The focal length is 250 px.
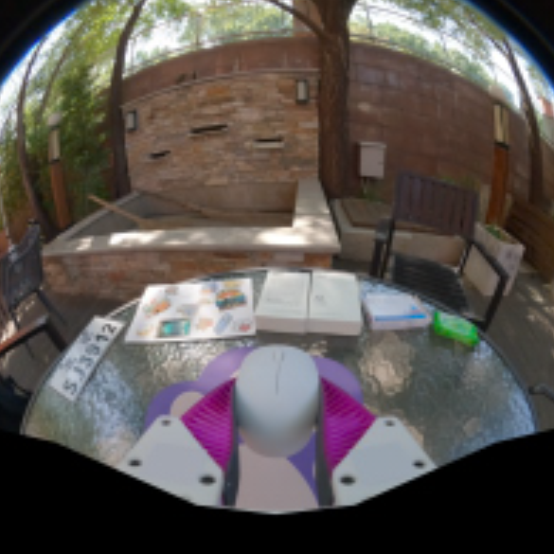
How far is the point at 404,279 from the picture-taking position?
3.306 feet

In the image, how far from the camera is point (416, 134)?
2.470m

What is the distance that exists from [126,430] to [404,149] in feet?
11.674

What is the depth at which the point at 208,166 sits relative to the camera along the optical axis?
280.8cm

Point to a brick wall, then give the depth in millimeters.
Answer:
(242, 115), 2428 millimeters

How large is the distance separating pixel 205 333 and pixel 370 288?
296 millimetres

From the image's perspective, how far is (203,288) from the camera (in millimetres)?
449

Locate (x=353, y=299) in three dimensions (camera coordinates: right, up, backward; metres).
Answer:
(0.118, -0.034, -0.370)

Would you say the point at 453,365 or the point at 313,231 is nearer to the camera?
the point at 453,365

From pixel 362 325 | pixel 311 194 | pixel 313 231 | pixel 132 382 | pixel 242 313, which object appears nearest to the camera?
pixel 132 382

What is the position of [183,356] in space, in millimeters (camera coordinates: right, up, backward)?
(-129, -108, -313)

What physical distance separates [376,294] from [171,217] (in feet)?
10.257

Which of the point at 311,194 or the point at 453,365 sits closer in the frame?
the point at 453,365

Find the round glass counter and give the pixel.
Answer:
(129, 399)

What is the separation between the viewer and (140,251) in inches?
53.11

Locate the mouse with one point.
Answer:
[277,399]

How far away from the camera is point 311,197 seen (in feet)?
6.622

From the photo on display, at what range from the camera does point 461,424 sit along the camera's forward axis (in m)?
0.194

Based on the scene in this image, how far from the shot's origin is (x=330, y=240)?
1244 millimetres

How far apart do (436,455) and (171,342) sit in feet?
1.255
